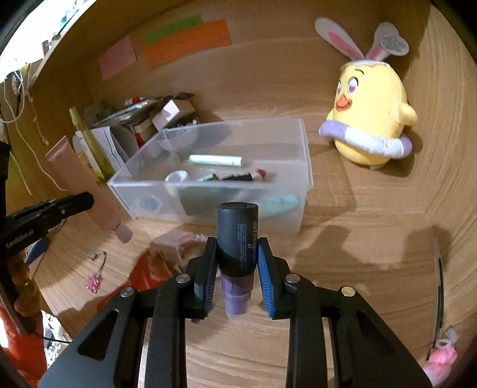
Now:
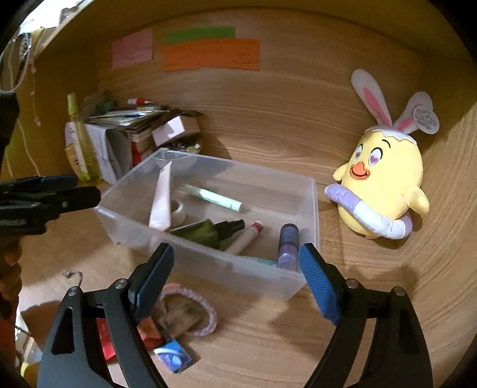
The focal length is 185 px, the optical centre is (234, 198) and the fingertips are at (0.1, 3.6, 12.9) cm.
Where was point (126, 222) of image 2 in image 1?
[141, 192]
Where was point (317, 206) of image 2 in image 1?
[306, 138]
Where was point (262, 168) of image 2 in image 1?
[253, 121]
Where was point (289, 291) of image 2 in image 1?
[296, 221]
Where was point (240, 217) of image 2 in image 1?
[244, 171]
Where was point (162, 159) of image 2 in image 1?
[165, 139]
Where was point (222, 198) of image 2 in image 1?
[224, 157]
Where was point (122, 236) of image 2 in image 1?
[138, 207]
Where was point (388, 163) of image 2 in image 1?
[365, 87]
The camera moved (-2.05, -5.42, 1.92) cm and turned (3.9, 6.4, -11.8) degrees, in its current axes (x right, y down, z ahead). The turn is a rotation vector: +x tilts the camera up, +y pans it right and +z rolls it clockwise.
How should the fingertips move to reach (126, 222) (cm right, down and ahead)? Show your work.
Same point in image 1: (141, 192)
Lens distortion: too large to triangulate
Depth ~ 16.9 cm
Right of the camera ~ -11.4 cm
Down from the camera ~ 2.5 cm
Offset = (right, down, depth) - fingertips = (-11.4, 2.5, 16.9) - (0.1, 3.6, 12.9) = (-11.5, -1.1, 4.0) cm
Between the fingers? no
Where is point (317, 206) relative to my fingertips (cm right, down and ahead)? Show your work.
Same point in image 1: (306, 138)
Lens distortion: too large to triangulate
Depth ~ 20.1 cm
Right of the camera ~ 9.6 cm
Down from the camera ~ 1.0 cm
Offset = (right, down, depth) - fingertips = (9.6, 1.0, 20.1) - (0.1, 3.6, 12.9) = (9.5, -2.6, 7.2) cm
Between the fingers? no
